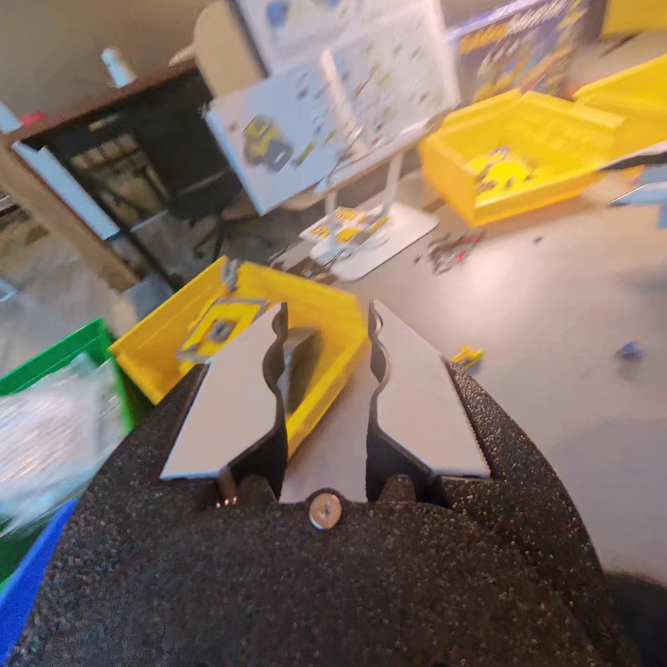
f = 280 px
For this photo, is the point at (x=14, y=49) or the point at (x=119, y=62) closer to the camera? Format: JSON
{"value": "point at (x=119, y=62)"}
For this photo, is the point at (x=400, y=301) or the point at (x=567, y=422) closer to the camera? Format: JSON
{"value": "point at (x=567, y=422)"}
For this photo, is the point at (x=284, y=17) or the point at (x=244, y=231) closer to the camera? Format: JSON
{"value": "point at (x=284, y=17)"}
camera to the point at (x=268, y=52) distance pls
Answer in centimeters. Format: JSON
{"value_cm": 34.8}
Let me check the distance from the point at (x=14, y=49) to the point at (x=567, y=422). Answer in centimeters. Format: JSON
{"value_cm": 404.3}
Straight-line distance, the point at (x=244, y=231) to the point at (x=268, y=52)? Answer in centimeters. Format: JSON
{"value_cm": 208.9}
